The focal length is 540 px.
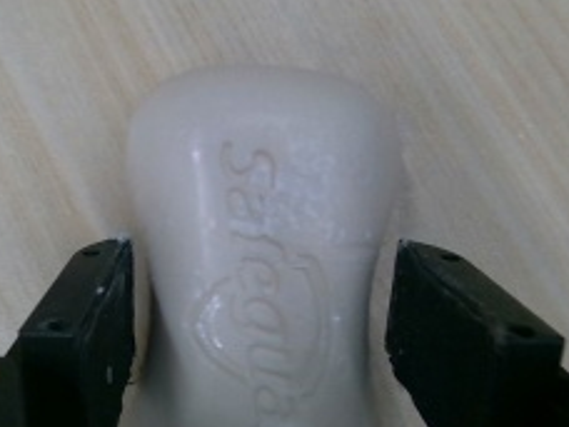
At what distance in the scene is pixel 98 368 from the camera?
0.228 feet

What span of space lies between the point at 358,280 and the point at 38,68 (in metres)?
0.084

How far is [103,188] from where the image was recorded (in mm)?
115

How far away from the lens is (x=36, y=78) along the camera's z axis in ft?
0.377

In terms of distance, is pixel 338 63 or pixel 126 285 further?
pixel 338 63

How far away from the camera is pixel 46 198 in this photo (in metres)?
0.112

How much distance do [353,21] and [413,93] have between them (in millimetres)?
22

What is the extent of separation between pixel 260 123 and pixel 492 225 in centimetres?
7.3

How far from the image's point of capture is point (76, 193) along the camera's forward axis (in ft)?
0.373

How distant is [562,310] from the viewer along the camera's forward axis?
133 mm

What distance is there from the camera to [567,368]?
0.132m

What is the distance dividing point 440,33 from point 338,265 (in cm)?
7.8

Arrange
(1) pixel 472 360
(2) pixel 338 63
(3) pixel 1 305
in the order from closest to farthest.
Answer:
(1) pixel 472 360 → (3) pixel 1 305 → (2) pixel 338 63

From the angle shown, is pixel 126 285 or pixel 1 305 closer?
pixel 126 285

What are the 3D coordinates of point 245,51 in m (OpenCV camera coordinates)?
(-0.009, -0.037, 0.125)

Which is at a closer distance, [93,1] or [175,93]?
[175,93]

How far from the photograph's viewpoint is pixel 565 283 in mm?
134

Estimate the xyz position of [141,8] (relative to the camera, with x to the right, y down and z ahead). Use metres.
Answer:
(-0.033, -0.046, 0.121)

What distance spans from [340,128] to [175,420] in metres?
0.050

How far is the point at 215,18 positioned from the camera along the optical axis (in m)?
0.124

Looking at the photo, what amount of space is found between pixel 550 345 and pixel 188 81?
6.2 centimetres

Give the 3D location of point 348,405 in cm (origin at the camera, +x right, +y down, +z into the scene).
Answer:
(0.9, 2.8, 7.9)

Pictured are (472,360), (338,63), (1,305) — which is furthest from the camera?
(338,63)
